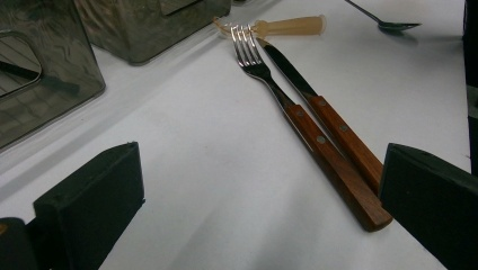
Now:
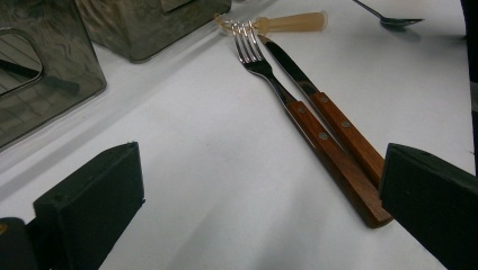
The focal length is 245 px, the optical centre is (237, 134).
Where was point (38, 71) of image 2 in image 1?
[38, 73]
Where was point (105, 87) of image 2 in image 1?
[104, 89]
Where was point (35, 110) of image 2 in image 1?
[34, 112]
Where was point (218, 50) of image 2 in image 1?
[217, 53]
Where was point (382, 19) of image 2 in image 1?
[380, 24]
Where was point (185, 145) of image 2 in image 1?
[183, 148]
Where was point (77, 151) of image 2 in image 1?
[75, 153]
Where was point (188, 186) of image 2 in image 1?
[187, 189]
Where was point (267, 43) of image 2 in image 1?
[266, 46]
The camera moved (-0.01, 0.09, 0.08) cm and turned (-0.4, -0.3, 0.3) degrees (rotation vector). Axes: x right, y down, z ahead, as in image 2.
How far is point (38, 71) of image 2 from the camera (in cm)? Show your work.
Match in image 1: (38, 73)
Lens distortion: small
Without the rotation = (38, 73) rotated by (0.4, 0.3, -0.3) degrees = (39, 72)
Disparity in x = 39 - 38 = 1 px, too small to triangulate
Estimated depth ~ 14.0 cm
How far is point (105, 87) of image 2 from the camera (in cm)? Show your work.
Match in image 1: (104, 89)
Lens distortion: small
Without the rotation = (104, 89) rotated by (0.4, 0.3, -0.3) degrees = (105, 88)
Disparity in y = 88 - 87 = 1 px, too small to triangulate
Estimated depth ~ 18.6 cm
